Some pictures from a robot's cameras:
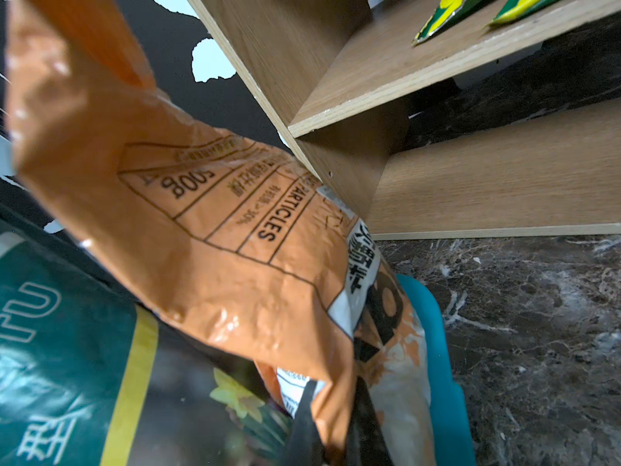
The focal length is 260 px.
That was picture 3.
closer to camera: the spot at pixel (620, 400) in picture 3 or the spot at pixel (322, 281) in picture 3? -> spot at pixel (322, 281) in picture 3
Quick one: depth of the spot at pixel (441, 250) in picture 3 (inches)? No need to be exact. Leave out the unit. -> 10
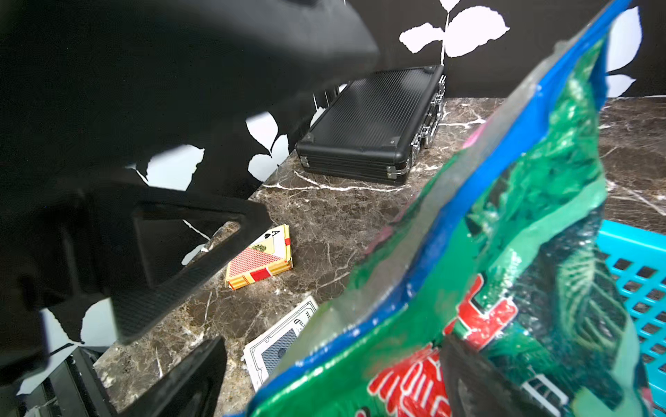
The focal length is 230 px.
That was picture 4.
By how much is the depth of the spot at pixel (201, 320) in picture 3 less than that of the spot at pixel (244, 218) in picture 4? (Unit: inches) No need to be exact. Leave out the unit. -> 2
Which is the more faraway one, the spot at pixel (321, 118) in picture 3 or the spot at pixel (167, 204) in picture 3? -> spot at pixel (321, 118) in picture 3
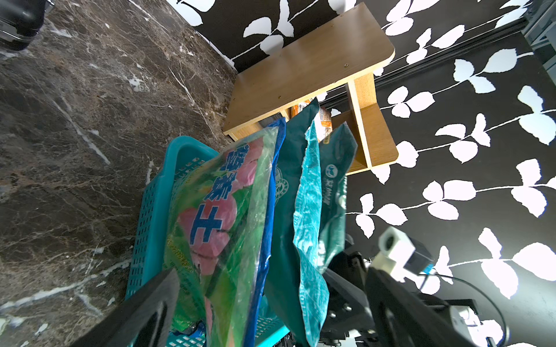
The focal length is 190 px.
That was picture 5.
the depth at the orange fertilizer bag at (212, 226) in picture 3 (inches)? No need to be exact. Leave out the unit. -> 3
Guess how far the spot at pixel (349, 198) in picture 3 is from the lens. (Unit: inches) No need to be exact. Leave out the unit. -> 12
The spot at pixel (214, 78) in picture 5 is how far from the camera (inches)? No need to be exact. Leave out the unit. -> 21
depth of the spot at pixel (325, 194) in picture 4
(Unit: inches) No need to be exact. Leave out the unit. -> 16
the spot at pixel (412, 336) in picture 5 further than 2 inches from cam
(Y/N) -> Y
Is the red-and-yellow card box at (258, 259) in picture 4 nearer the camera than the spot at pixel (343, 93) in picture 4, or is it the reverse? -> red-and-yellow card box at (258, 259) in picture 4
